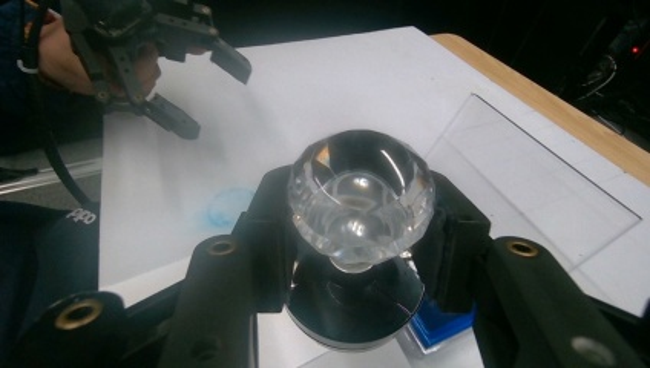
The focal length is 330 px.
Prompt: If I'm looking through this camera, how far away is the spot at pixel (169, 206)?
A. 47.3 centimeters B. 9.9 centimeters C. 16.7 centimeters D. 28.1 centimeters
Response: D. 28.1 centimeters

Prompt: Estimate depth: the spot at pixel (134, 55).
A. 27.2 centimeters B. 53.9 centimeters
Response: A. 27.2 centimeters

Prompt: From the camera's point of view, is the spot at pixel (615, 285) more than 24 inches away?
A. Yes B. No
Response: B. No

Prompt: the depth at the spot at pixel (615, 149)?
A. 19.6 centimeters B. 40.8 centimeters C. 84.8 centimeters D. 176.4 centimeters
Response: B. 40.8 centimeters

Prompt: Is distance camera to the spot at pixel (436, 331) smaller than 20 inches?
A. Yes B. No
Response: A. Yes

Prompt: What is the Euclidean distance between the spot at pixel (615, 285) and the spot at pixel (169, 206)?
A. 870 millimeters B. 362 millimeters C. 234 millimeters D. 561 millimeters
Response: B. 362 millimeters

